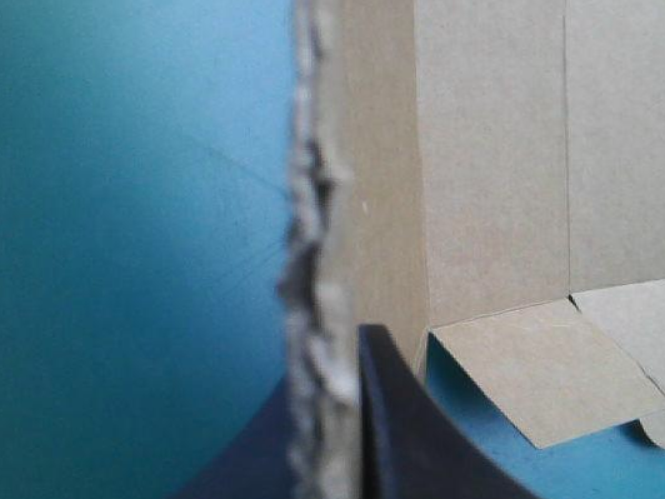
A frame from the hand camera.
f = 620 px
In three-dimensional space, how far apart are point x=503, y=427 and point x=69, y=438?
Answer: 26.7 cm.
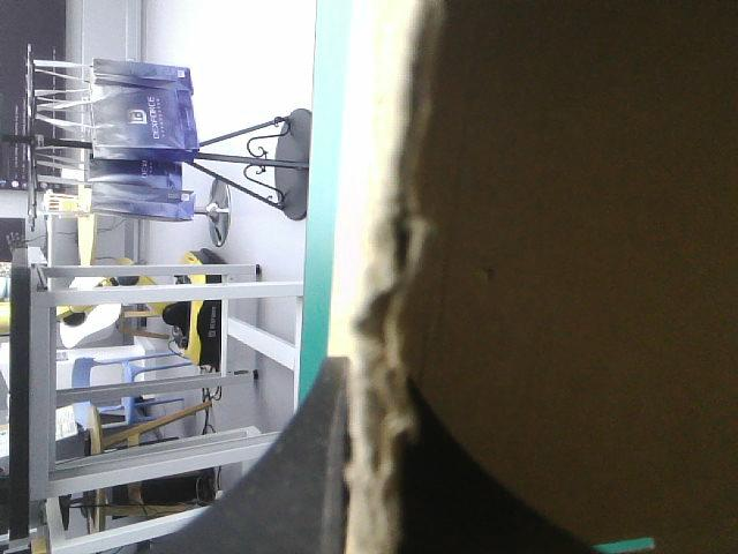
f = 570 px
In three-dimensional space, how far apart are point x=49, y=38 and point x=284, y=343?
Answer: 320.7 cm.
